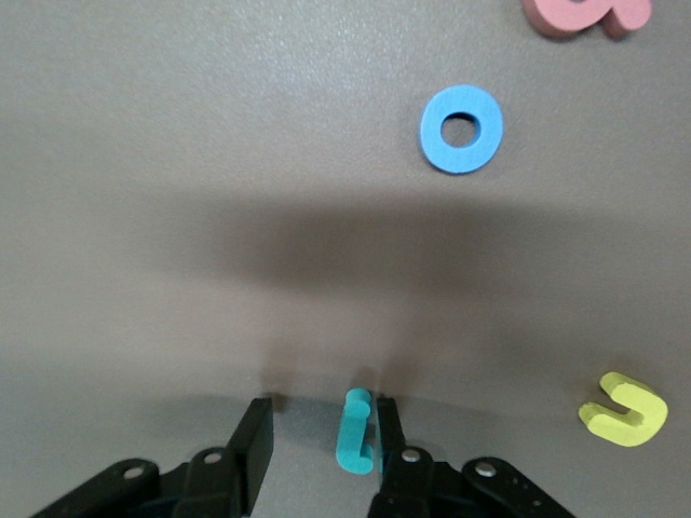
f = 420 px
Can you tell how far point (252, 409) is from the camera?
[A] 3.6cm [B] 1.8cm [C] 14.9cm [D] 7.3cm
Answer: C
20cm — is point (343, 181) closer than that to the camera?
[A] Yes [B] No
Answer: A
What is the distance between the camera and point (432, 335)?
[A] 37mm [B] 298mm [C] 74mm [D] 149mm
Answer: D
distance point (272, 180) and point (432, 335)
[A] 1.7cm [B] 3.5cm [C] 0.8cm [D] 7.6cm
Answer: D
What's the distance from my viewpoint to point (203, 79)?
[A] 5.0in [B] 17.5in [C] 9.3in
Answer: A
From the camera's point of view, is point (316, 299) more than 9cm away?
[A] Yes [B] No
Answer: A
